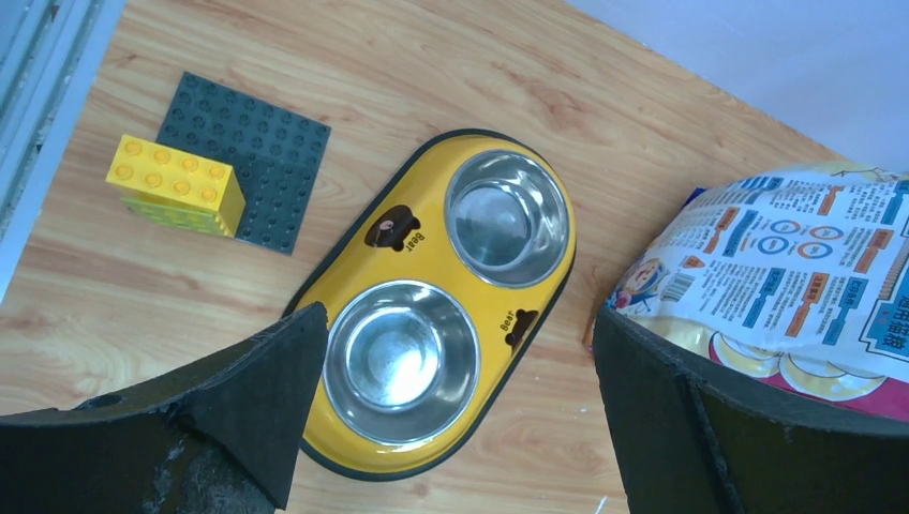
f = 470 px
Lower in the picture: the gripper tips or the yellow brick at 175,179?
the gripper tips

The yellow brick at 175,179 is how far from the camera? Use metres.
0.290

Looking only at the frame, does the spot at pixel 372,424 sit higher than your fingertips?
no

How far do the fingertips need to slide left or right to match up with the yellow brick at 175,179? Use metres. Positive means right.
-0.181

